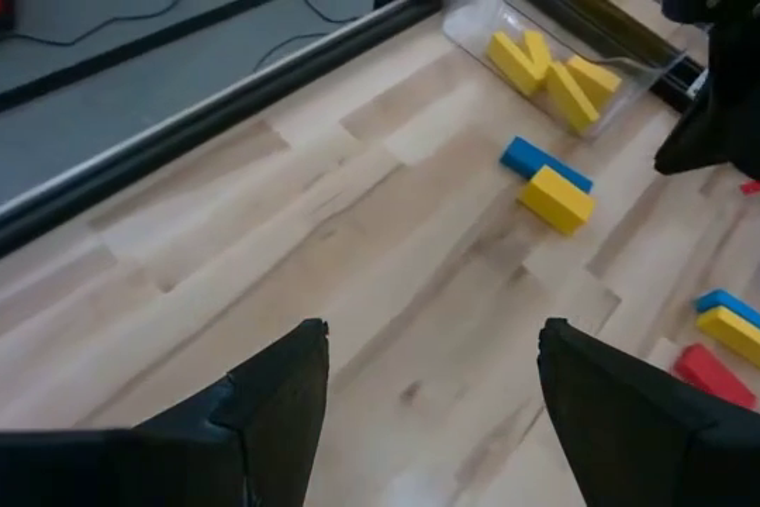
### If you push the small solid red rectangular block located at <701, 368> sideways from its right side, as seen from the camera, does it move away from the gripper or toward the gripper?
Toward the gripper

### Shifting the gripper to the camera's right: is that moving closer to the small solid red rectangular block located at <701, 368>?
Yes

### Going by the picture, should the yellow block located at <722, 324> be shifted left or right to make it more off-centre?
Right

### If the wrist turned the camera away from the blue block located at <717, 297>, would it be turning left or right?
Left

